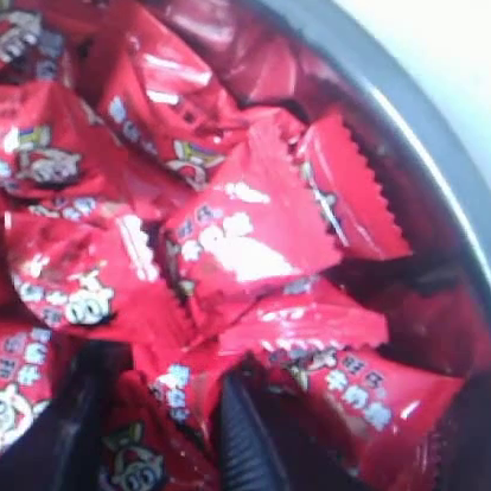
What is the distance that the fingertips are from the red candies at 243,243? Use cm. 4.2 centimetres
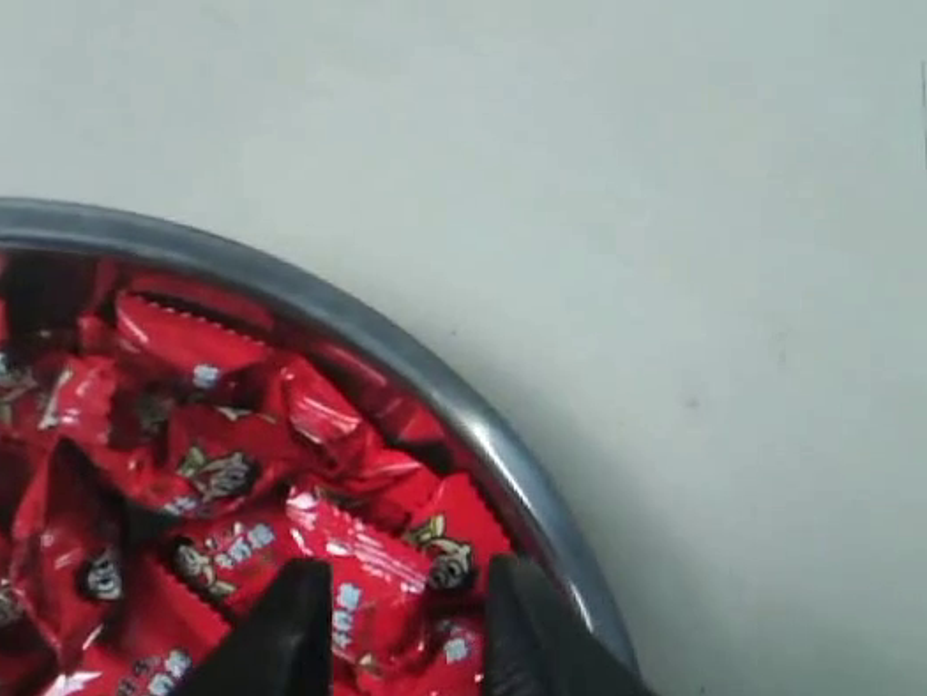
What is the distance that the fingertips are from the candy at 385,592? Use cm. 3.7 centimetres
